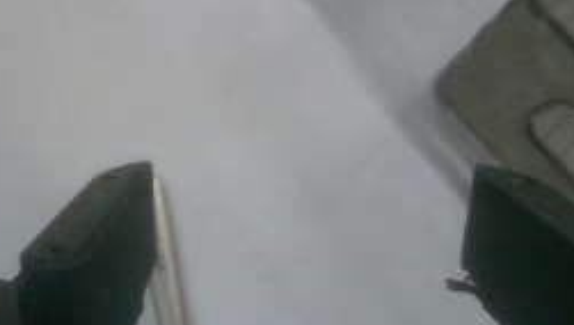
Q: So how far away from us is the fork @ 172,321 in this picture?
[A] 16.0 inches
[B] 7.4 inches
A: B
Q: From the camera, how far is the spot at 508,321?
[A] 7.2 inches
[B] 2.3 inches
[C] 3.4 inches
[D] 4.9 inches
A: C
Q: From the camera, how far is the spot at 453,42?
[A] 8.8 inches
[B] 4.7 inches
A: A
